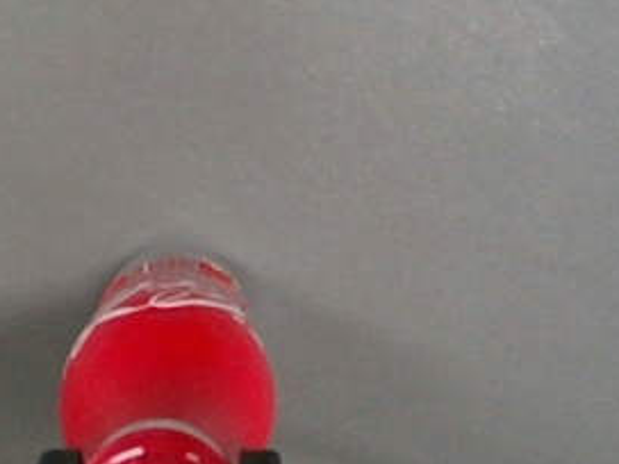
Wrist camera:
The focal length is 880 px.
Input: So how far away from us is the bottle at <162, 387> in this picture (m)? Roughly is fine. Leave out the unit.
Output: 0.17
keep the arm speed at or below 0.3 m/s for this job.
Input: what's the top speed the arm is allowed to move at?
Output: the arm's speed limit is 0.3 m/s.
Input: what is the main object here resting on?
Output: the red bottle is on a plain grey surface.
Input: Where along the depth axis is the point at <529, 287>, counting from the camera (m)? Roughly is fine. Leave out the unit.
Output: 0.34
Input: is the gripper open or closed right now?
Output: it looks open, with its two dark tips spread apart.
Input: How far into the scene is the point at <44, 408>, counting from the camera (m)? Roughly is fine. Leave out the unit.
Output: 0.32
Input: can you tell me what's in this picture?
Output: a bottle with red contents or coloring and a red cap is at the lower left against a plain grey surface, with two dark gripper tips at the bottom edge.
